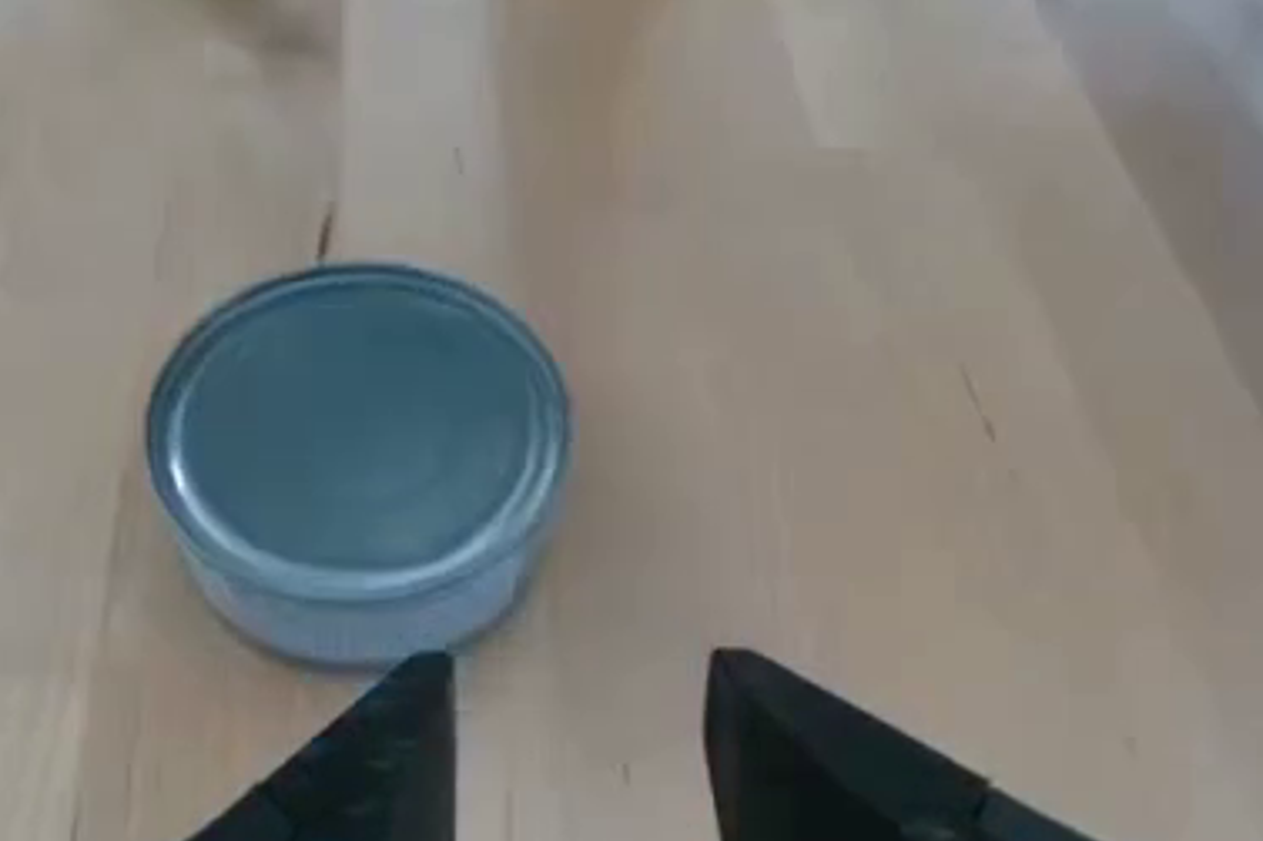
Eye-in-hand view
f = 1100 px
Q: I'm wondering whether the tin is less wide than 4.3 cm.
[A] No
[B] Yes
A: [A]
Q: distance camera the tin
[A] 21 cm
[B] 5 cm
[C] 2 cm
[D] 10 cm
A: [A]
